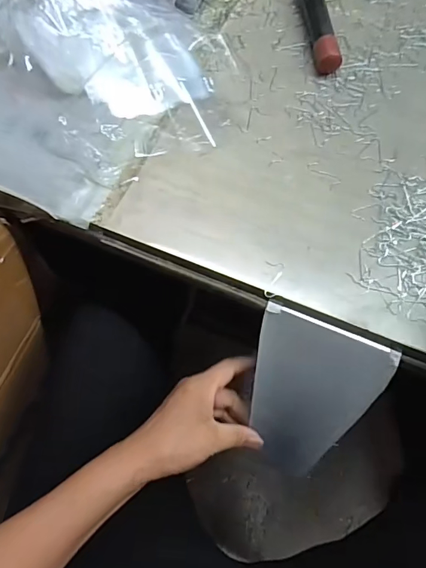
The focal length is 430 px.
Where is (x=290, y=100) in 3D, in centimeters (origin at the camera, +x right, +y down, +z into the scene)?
(8.3, -19.7, 45.9)

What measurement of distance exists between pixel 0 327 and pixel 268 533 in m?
0.770

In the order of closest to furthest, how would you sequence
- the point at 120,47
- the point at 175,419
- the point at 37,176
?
the point at 175,419
the point at 37,176
the point at 120,47

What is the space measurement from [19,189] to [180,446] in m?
0.283

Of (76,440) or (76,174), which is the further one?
(76,440)

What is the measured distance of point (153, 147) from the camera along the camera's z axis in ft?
1.443

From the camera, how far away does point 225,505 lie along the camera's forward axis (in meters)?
0.968

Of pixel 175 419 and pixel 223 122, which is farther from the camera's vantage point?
pixel 223 122

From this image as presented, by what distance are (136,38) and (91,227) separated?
0.228m

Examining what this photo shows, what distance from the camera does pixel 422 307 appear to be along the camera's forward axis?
0.367 m

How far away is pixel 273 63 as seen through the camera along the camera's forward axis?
0.482 meters

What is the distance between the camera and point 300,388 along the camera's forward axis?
1.319ft

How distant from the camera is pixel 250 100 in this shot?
0.459 metres

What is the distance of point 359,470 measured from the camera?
0.949 metres

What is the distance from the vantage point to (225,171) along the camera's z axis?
0.428 m

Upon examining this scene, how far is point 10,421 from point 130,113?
1.367ft

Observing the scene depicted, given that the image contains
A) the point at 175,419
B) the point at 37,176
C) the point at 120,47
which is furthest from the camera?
the point at 120,47

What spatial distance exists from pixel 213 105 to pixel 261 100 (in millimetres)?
53

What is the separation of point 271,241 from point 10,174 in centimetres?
26.4

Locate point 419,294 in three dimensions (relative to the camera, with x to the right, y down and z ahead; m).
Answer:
(0.177, 0.009, 0.371)

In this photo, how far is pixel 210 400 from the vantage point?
38.7 cm

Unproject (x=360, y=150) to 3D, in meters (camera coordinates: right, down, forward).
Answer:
(0.149, -0.135, 0.433)

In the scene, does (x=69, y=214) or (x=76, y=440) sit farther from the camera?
(x=76, y=440)
